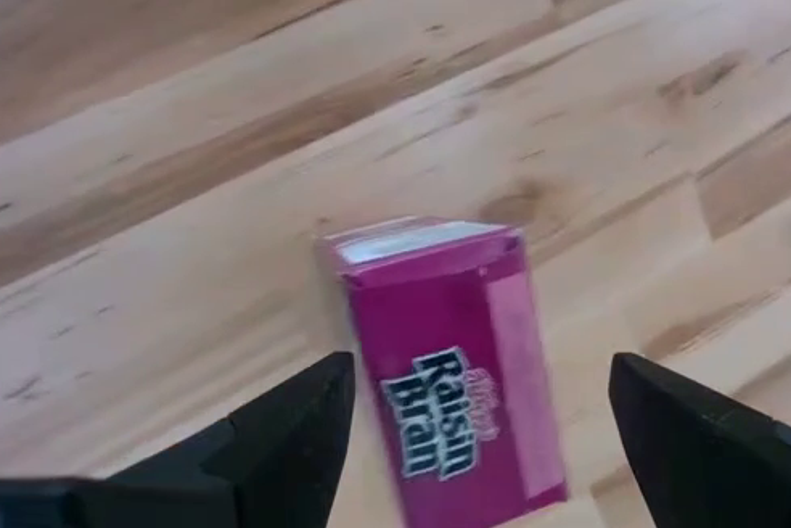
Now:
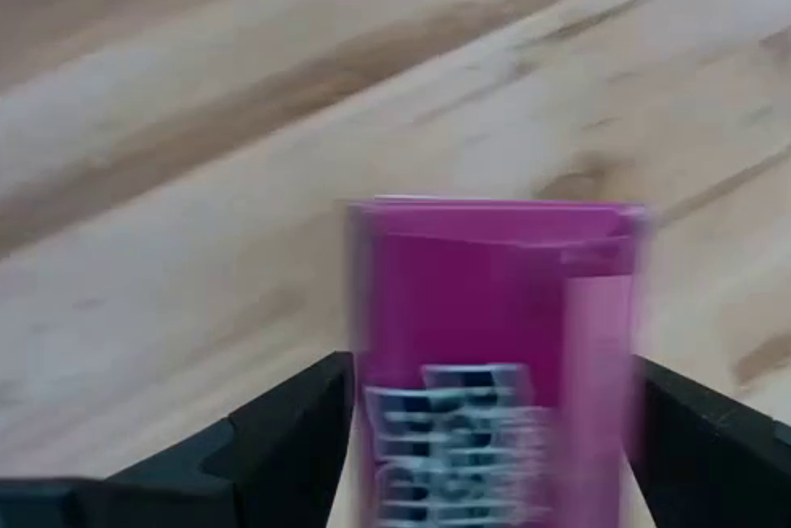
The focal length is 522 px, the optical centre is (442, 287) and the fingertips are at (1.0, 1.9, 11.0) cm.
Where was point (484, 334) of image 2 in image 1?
[438, 330]
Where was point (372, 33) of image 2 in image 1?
[346, 82]
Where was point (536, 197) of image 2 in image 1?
[481, 215]
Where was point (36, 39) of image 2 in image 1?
[59, 89]
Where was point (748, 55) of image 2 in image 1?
[648, 100]
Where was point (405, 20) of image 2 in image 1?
[373, 72]
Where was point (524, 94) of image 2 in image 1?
[471, 131]
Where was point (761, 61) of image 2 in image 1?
[658, 105]
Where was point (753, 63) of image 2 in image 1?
[652, 106]
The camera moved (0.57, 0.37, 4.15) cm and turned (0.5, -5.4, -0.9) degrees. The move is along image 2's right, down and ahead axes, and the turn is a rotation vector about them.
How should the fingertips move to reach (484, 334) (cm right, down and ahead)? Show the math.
Match in image 1: (438, 330)
Lens distortion: small
Corrected for the turn = (438, 330) rotated by (-0.5, 5.4, 0.9) degrees = (487, 335)
Disparity in x = 487 - 484 = 3 px, too small to triangulate
Estimated depth ≈ 8.4 cm
Right of the camera = (x - centre x) × depth / focal length = (484 - 442) × 8.4 / 522 = 0.7 cm
Down from the camera = (y - centre y) × depth / focal length = (334 - 287) × 8.4 / 522 = 0.8 cm
Offset = (right, down, depth) - fingertips = (0.7, 0.8, 8.4) - (1.0, 1.9, 11.0) = (-0.3, -1.1, -2.6) cm
Would closing now pinch that exact spot? no
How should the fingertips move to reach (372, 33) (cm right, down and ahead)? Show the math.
Match in image 1: (346, 82)
Lens distortion: small
Corrected for the turn = (346, 82) rotated by (-0.5, 5.4, 0.9) degrees = (400, 89)
Disparity in y = 89 - 33 = 56 px
Pixels from centre = 89 - 287 = -198 px
Depth = (focal length × move down - pixels from centre × move ahead) / disparity = (522 × 0.37 - (-198) × 4.15) / 56 = (193.14 - (-821.7)) / 56 = 1014.84 / 56 = 18.1 cm
Right of the camera = (x - centre x) × depth / focal length = (372 - 442) × 18.1 / 522 = -2.4 cm
Down from the camera = (y - centre y) × depth / focal length = (33 - 287) × 18.1 / 522 = -8.8 cm
Offset = (right, down, depth) - fingertips = (-2.4, -8.8, 18.1) - (1.0, 1.9, 11.0) = (-3.4, -10.7, 7.1) cm
Would closing now pinch that exact spot? no
